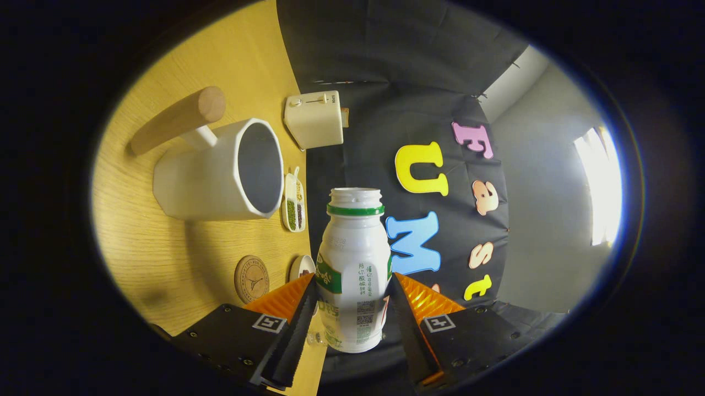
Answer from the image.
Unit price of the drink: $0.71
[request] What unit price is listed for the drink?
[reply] $0.71
[request] Give me the range from the camera to the round wooden coaster seen at <252, 279>. (in m)
[reply] 0.212 m
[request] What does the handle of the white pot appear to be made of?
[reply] Wood, it seems
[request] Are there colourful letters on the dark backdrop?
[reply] Yes, there are.
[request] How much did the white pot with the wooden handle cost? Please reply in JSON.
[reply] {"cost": null, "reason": "The photo can't show what the pot cost."}
